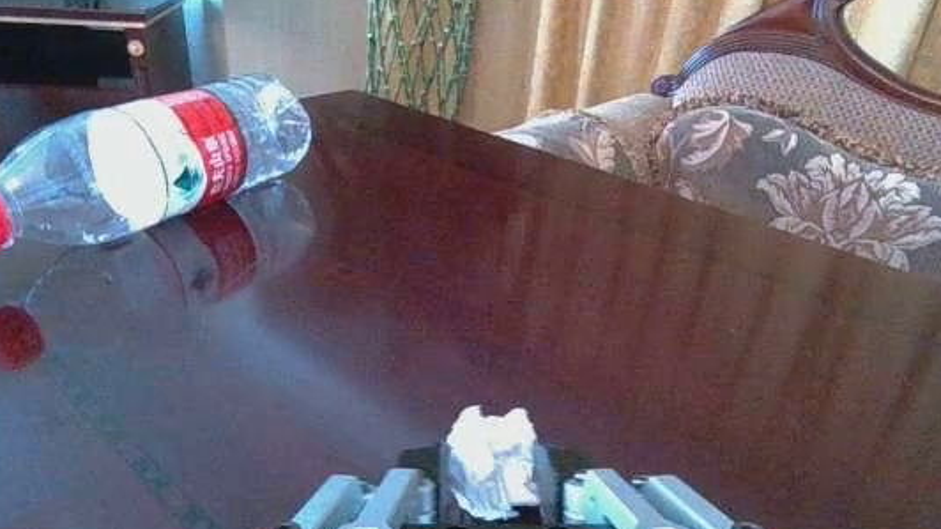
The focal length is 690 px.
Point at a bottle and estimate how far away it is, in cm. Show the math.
Location: (101, 176)
Edges: (96, 110), (142, 227)
Size in the image = √((142 - 96)² + (227 - 110)²) = 126 px
True size ≈ 6.1 cm
Distance = focal length · true size / size in the image = 690 · 6.1 / 126 = 33.4 cm
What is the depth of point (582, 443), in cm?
25.0
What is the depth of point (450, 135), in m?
0.549
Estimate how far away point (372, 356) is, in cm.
29.0
